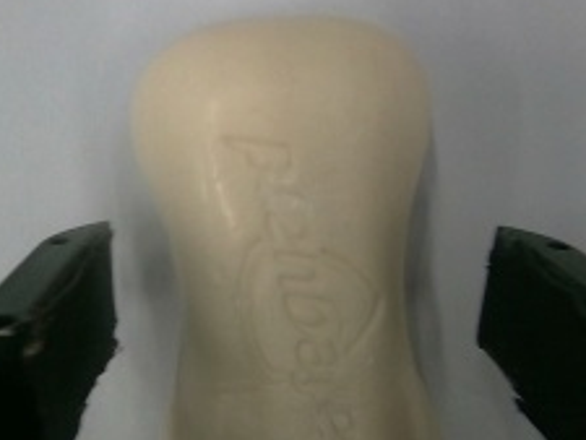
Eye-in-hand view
I need to know which of the point at 358,363 and the point at 42,87 is farther from the camera.
the point at 42,87
I need to know which of the point at 404,222 and the point at 485,212 is farther from the camera.
the point at 485,212
I need to know which of the point at 329,428 and the point at 131,235 is farther from the camera.
the point at 131,235
Estimate the distance that separates the point at 485,212 and the point at 404,222. Roughly is fine. Spell it out.
three centimetres
How far away does the point at 194,438 sit from the point where this was shot? Roughly is fine. Spell it out.
ten centimetres
What's the as-the-crow-flies distance from the point at 194,438 to the point at 358,363? Roughly is fine. Spell it out.
three centimetres
Can you estimate how far the point at 131,235 is from the point at 329,428? Roughly is fine. Spell it out.
six centimetres
